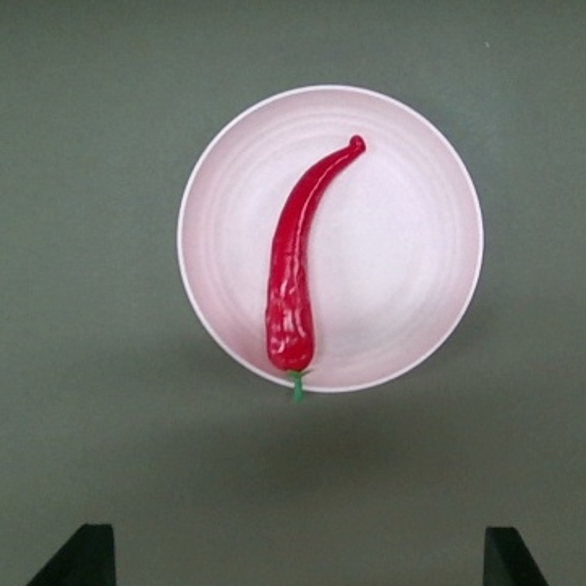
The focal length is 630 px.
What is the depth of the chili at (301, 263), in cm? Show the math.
True span ≈ 14.5 cm
Opposite edges: (275, 368), (329, 155)
Apparent span = √((329 - 275)² + (368 - 155)²) = 220 px
Depth = focal length × true span / apparent span = 630 × 14.5 / 220 = 41.5 cm
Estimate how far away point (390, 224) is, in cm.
42.4
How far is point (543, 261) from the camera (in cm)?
43.4
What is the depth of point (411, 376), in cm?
43.8
